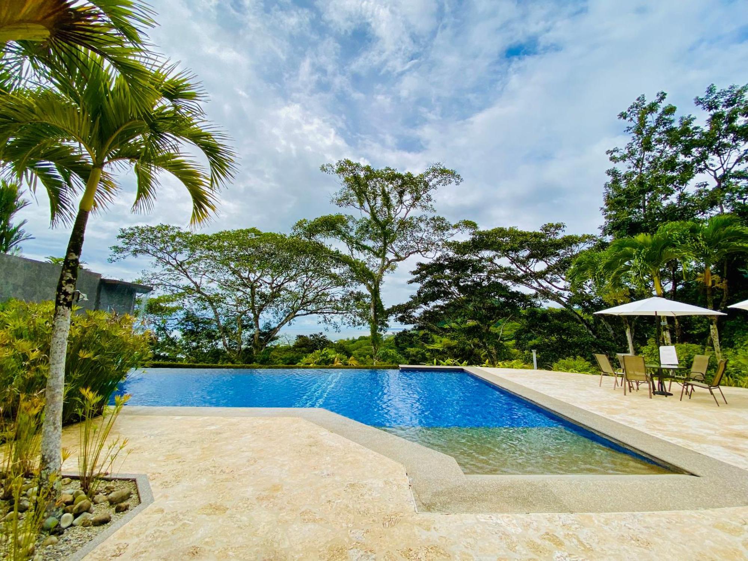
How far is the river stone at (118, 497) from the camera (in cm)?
241.8
